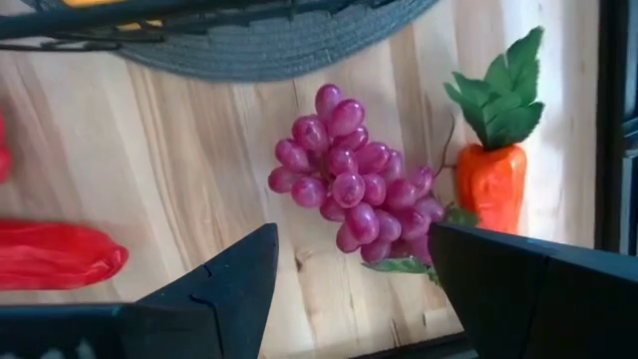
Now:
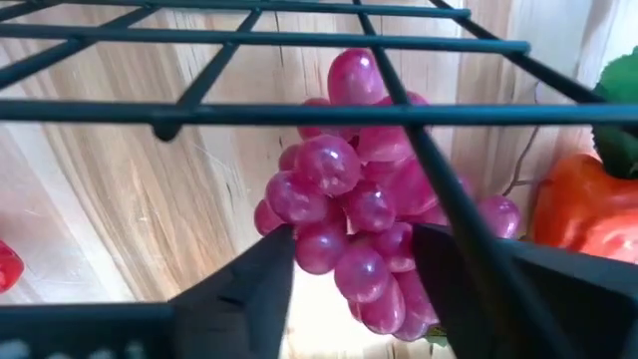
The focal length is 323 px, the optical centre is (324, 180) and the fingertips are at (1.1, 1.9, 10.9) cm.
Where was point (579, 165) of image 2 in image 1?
[470, 146]
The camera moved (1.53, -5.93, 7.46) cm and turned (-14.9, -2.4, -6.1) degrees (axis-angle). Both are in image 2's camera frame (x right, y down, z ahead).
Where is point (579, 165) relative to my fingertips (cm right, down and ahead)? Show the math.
In image 1: (470, 146)
Lens distortion: small
Corrected for the turn = (470, 146) rotated by (14.9, 2.4, 6.1) degrees = (504, 73)
Parallax in y = 73 - 165 = -92 px
Pixels from centre = 73 - 180 = -107 px
Depth = (focal length * move down - pixels from centre * move ahead) / parallax = (323 * (-5.93) - (-107) * 7.46) / (-92) = (-1915.39 - (-798.22)) / (-92) = -1117.17 / (-92) = 12.1 cm
Right of the camera: about 9.7 cm
Down from the camera: about -0.6 cm
Offset = (right, down, depth) - fingertips = (9.7, -0.6, 12.1) - (1.1, 1.9, 10.9) = (8.6, -2.5, 1.2) cm
If I closed now, would that point be between the fingertips? no
